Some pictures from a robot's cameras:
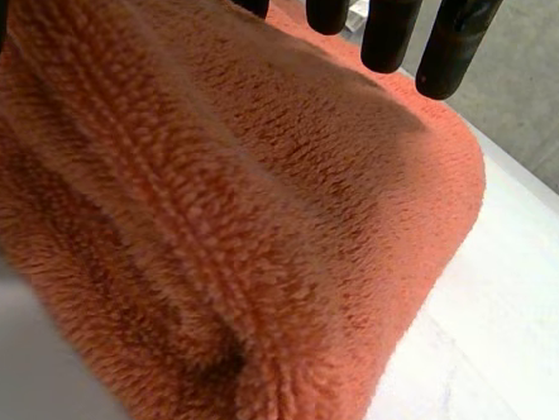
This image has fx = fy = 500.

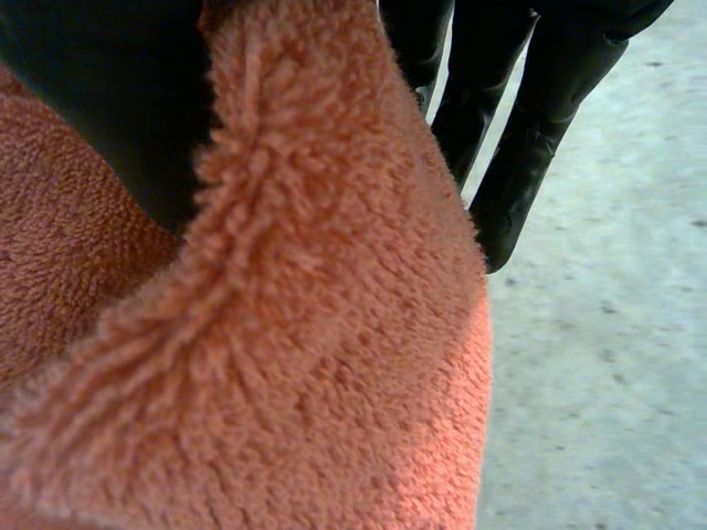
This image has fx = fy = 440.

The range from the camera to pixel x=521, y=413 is 17.1 in.
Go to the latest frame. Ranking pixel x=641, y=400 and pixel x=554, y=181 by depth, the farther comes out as pixel x=554, y=181.
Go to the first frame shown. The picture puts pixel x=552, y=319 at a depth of 10.1 in.
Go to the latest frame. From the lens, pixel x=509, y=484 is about 15.8 in away.
